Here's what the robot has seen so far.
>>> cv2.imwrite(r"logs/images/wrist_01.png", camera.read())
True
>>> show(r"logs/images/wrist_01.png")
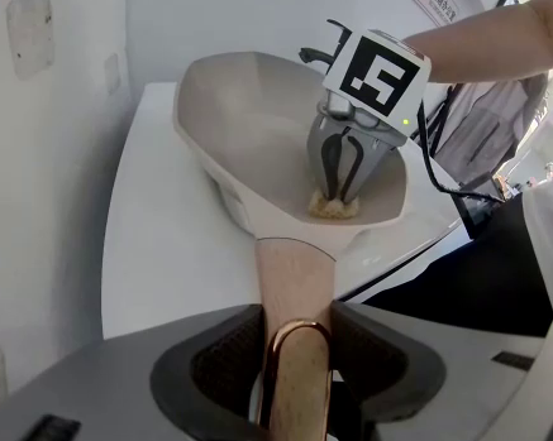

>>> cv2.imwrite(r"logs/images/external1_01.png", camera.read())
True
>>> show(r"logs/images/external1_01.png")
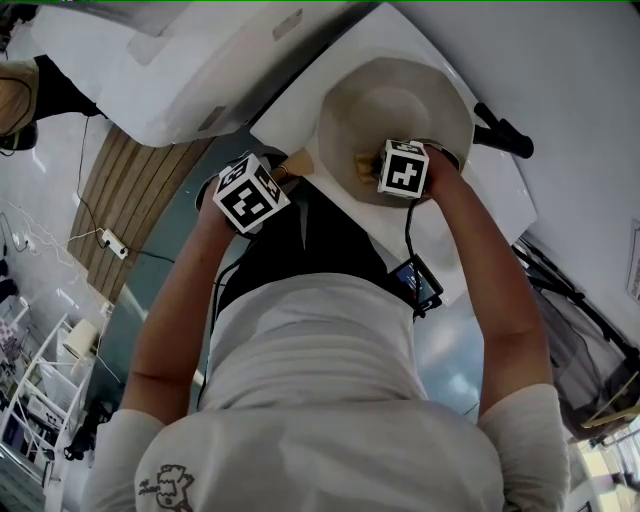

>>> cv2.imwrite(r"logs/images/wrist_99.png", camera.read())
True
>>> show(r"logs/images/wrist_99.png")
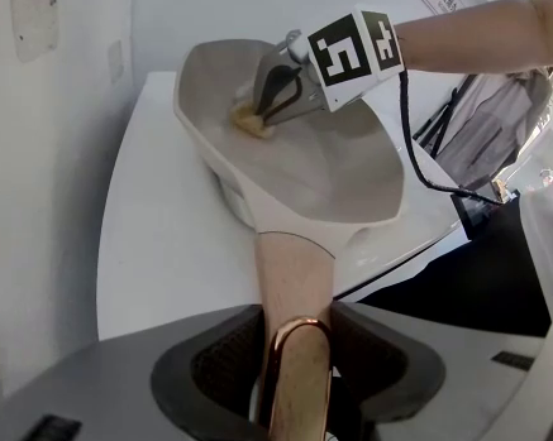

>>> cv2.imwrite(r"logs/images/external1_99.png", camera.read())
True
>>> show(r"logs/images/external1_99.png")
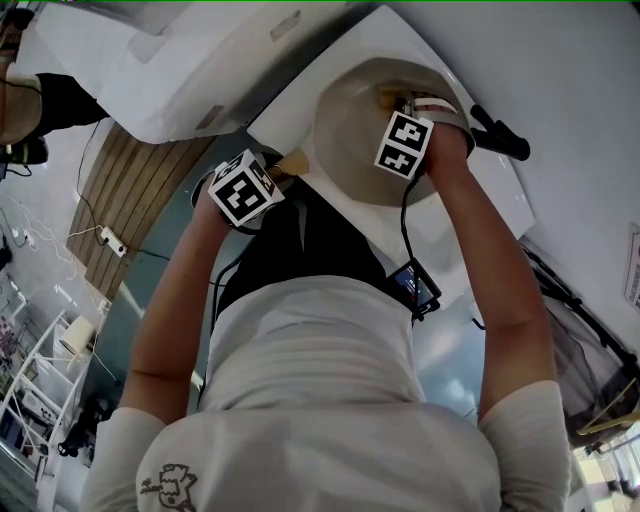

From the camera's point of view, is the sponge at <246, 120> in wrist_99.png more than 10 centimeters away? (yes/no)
Yes
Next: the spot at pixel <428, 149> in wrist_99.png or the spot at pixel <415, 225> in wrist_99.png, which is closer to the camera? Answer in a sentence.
From the camera's viewpoint, the closer of the spot at pixel <428, 149> in wrist_99.png and the spot at pixel <415, 225> in wrist_99.png is the spot at pixel <415, 225> in wrist_99.png.
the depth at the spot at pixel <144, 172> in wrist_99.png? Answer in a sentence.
Looking through the camera, the spot at pixel <144, 172> in wrist_99.png is about 17.2 centimeters away.
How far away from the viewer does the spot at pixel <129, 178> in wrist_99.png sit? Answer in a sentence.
Looking through the camera, the spot at pixel <129, 178> in wrist_99.png is about 16.4 centimeters away.
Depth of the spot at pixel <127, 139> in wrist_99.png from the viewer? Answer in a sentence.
Seen from the camera, the spot at pixel <127, 139> in wrist_99.png lies at a depth of 18.2 centimeters.
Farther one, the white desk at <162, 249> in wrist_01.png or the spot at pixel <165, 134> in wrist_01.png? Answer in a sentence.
Of the white desk at <162, 249> in wrist_01.png and the spot at pixel <165, 134> in wrist_01.png, the more remote from the camera is the spot at pixel <165, 134> in wrist_01.png.
